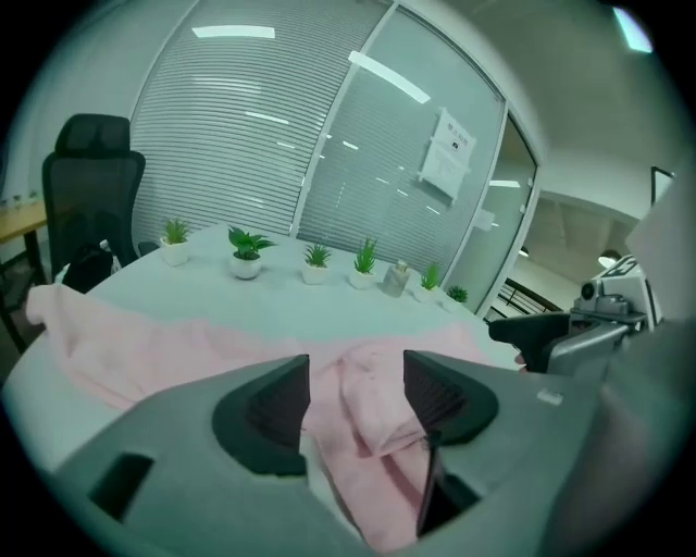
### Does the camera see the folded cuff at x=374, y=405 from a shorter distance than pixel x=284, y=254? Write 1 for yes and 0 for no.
1

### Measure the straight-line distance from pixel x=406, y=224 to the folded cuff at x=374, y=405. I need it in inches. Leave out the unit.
36.4

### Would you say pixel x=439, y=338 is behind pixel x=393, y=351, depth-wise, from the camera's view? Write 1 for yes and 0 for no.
1

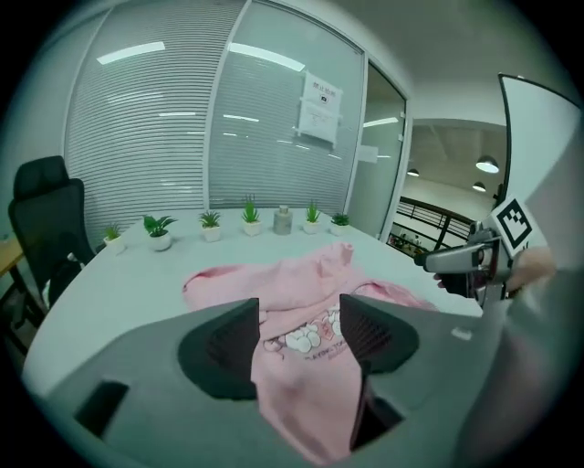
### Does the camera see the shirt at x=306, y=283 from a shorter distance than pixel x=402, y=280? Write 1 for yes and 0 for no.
1

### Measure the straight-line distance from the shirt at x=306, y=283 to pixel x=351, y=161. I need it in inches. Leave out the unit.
46.8

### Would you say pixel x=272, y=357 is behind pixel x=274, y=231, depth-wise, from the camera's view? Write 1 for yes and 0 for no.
0

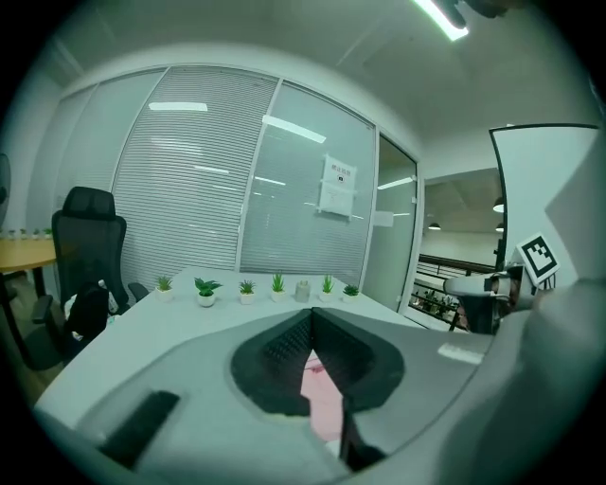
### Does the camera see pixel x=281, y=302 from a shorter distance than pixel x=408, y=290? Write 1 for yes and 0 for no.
1

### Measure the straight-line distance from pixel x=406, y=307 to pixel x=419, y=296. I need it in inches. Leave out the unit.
12.2

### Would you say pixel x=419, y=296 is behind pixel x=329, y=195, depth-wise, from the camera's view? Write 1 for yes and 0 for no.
1

